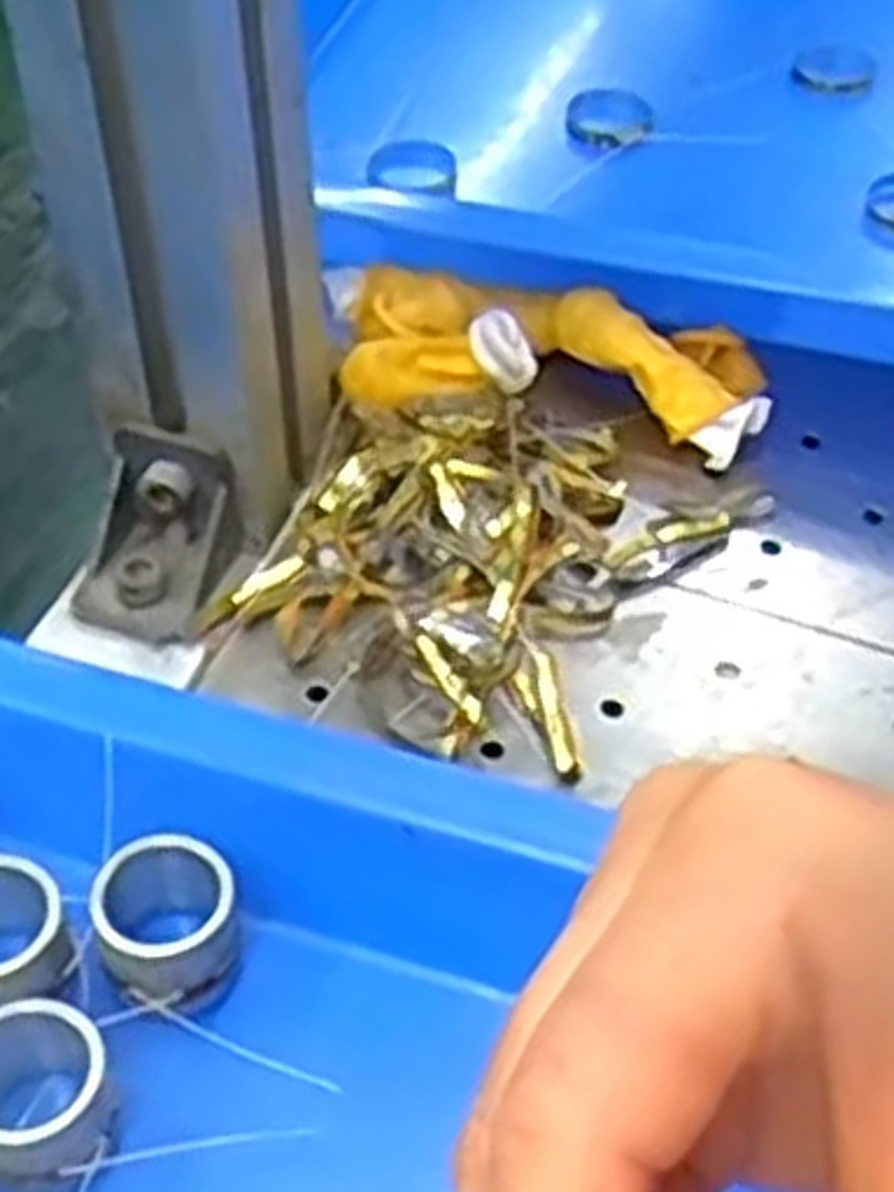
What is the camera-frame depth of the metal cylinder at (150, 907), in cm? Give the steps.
Edges: (164, 832), (164, 1001)
Actual span across the view ≈ 3.0 cm
Span in pixels = 1001 - 832 = 169 px
Focal length ≈ 1670 px
Distance from the camera = focal length * actual span / span in pixels = 1670 * 3.0 / 169 = 29.6 cm
